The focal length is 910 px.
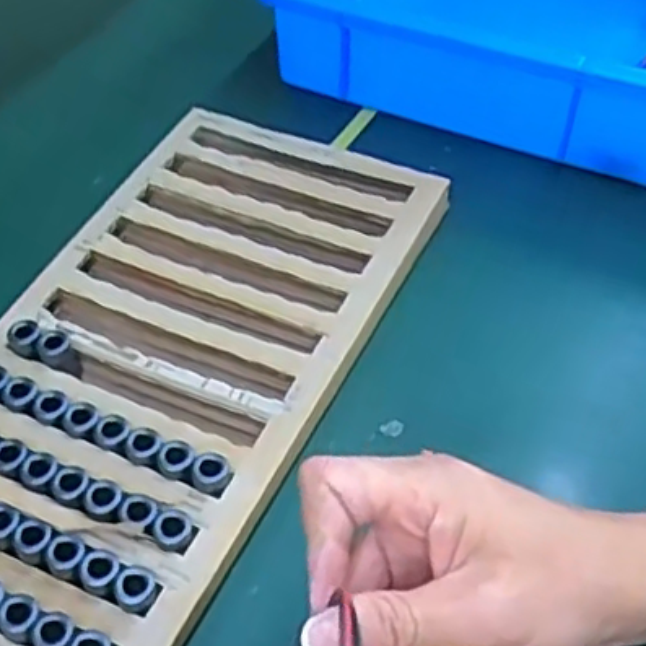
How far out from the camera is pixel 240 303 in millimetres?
478

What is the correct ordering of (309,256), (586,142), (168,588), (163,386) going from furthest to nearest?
1. (586,142)
2. (309,256)
3. (163,386)
4. (168,588)

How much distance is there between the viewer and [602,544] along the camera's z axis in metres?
0.320

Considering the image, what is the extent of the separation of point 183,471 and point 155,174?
0.208 meters

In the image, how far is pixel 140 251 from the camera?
0.499 m

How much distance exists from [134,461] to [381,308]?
0.500 ft

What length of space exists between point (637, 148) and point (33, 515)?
390 mm

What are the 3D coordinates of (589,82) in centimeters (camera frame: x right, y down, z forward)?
(14.3, -12.9, 52.0)

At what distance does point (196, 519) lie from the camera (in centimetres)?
39.1

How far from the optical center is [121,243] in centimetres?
50.1

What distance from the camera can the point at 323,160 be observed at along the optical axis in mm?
551

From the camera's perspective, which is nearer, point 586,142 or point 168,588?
point 168,588

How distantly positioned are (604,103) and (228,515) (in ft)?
1.031

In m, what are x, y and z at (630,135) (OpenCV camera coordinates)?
(0.172, -0.104, 0.541)

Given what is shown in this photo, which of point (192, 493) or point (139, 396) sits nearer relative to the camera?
point (192, 493)

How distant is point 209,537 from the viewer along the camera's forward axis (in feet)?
1.264

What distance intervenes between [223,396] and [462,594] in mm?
177

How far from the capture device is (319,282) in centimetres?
48.8

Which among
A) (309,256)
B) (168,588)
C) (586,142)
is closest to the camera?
(168,588)

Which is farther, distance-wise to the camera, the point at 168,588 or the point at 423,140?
the point at 423,140

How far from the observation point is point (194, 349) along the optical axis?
0.464 metres

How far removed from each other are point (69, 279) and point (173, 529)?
17.0 centimetres

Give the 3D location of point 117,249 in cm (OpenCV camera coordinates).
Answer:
(-11.4, -4.0, 49.9)
